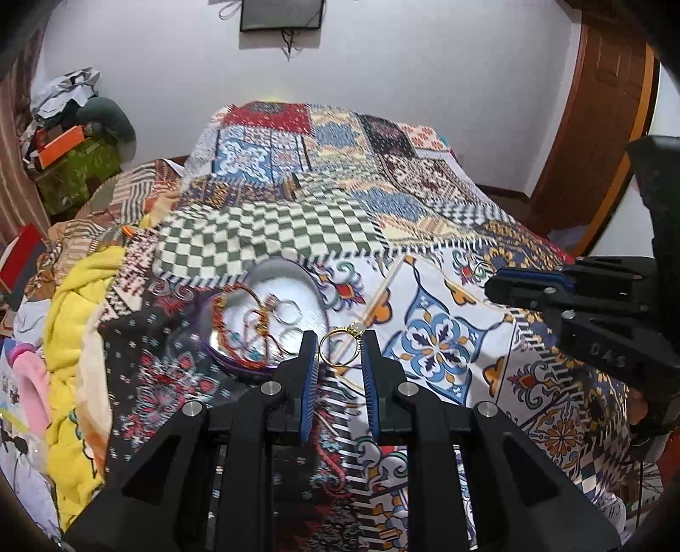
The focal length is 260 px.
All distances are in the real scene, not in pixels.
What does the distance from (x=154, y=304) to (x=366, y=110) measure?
1502 millimetres

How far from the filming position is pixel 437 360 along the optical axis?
211mm

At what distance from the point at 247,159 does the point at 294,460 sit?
53.5 centimetres

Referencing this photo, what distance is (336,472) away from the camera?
0.137m

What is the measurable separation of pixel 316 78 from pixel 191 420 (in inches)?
59.31

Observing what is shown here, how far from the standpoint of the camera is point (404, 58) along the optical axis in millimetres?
1053

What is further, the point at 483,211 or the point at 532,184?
the point at 532,184

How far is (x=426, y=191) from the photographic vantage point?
54.9 cm

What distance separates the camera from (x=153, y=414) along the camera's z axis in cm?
13.4

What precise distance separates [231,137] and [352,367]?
554 mm

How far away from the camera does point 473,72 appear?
43.66 inches

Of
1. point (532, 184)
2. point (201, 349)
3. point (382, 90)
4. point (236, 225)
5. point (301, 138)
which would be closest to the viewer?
point (201, 349)

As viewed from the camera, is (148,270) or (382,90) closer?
(148,270)

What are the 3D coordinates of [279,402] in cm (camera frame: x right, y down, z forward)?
(-1.9, 4.1, 7.3)

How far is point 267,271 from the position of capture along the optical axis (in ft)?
0.705

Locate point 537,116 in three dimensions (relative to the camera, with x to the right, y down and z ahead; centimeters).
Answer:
(154.8, -123.9, 132.5)

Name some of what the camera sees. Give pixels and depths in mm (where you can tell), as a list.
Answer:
- bedspread [425, 263]: 252 mm
- gold ring [340, 347]
- purple-rimmed tray [238, 365]: 156 mm

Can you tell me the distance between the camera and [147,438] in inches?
4.71
